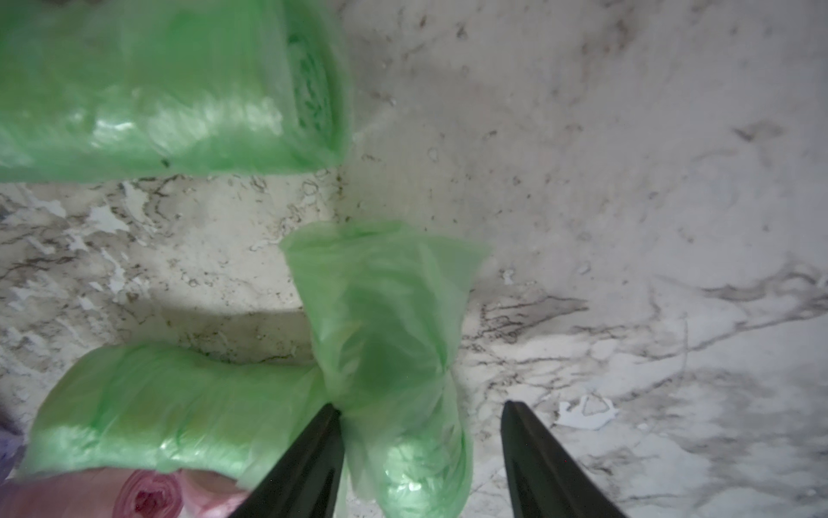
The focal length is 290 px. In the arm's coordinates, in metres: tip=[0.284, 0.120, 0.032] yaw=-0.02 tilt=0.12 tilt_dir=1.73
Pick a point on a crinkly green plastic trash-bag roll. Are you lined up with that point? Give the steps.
Crinkly green plastic trash-bag roll: pixel (148, 407)
Going straight down, the gripper lands at: (417, 422)
Error right in the image ~ -0.090 m
Error up in the image ~ 0.003 m
Image right, in the arm's axes = (cos(yaw), sin(yaw)) = (cos(-0.02), sin(-0.02)) = (1.000, -0.020)
Image up, in the arm's axes = (-sin(yaw), cos(yaw)) = (0.020, 1.000)
Move = error right * image right + error up * image up = -0.090 * (1.000, -0.020) + 0.003 * (0.020, 1.000) = (-0.090, 0.005) m
Target = tip + move = (0.284, 0.120) + (-0.090, 0.005) = (0.194, 0.125) m
Distance to move = sqrt((-0.090)**2 + 0.005**2) = 0.090 m
Lined up (within 0.02 m)? 0.090 >= 0.02, so no
